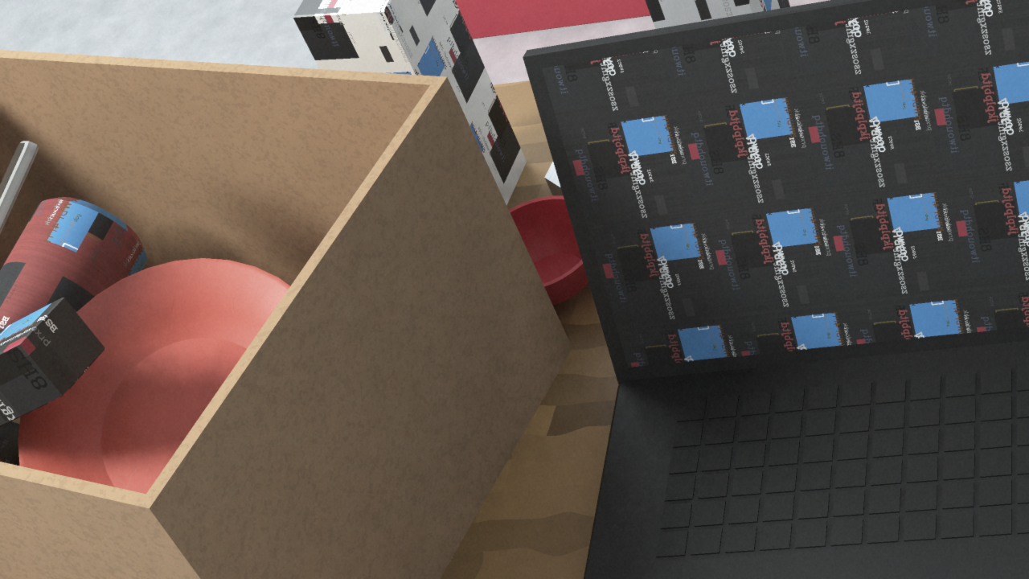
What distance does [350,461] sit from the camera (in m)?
1.031

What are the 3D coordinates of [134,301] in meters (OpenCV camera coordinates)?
(-0.225, 0.007, 1.166)

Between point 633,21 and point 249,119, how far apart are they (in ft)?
5.943

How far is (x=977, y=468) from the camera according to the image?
3.367 ft

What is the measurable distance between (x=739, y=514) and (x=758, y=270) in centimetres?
13.8

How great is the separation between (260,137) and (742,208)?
299 mm

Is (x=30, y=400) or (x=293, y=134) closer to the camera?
(x=30, y=400)

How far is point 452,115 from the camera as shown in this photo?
107.4 centimetres

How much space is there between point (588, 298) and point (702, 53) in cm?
24.2

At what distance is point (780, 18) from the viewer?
101.7cm

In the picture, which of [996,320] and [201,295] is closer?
[996,320]

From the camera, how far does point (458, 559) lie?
1.119 meters

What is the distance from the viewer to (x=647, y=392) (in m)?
1.145

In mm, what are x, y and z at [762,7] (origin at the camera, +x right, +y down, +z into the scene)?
(154, -174, 1219)

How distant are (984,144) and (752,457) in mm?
211

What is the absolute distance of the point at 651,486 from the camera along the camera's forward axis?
1.092 meters

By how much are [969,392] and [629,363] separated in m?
0.199

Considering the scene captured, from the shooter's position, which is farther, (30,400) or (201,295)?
(201,295)

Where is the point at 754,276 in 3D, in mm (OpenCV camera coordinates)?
(134, -7, 1098)

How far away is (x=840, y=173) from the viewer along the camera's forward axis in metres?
1.053

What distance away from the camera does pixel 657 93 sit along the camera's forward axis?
1.057 meters
